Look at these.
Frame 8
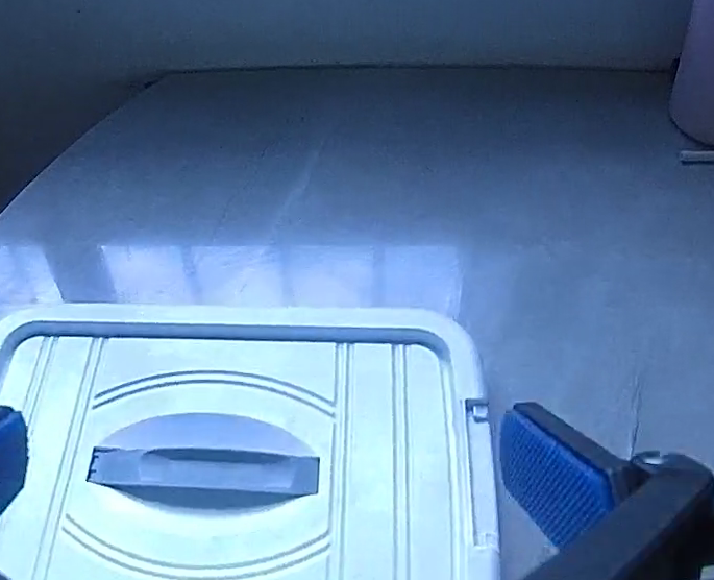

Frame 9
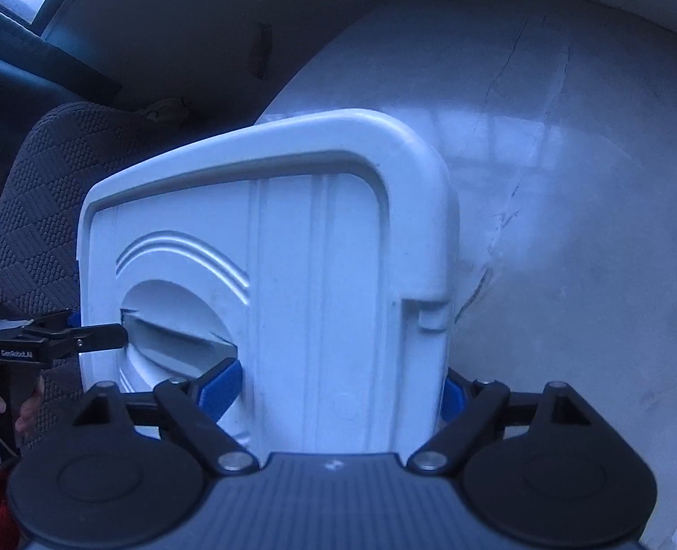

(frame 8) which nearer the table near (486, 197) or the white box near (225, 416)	the white box
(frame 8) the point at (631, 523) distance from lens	8 centimeters
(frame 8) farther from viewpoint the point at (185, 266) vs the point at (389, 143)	the point at (389, 143)
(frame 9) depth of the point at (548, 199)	17 centimeters
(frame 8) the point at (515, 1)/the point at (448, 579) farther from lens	the point at (515, 1)
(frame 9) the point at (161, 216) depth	15 centimeters
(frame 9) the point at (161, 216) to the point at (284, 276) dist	8 centimeters
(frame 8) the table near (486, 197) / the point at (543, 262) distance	8 centimeters
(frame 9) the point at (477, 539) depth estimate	3 centimeters
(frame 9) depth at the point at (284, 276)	12 centimeters
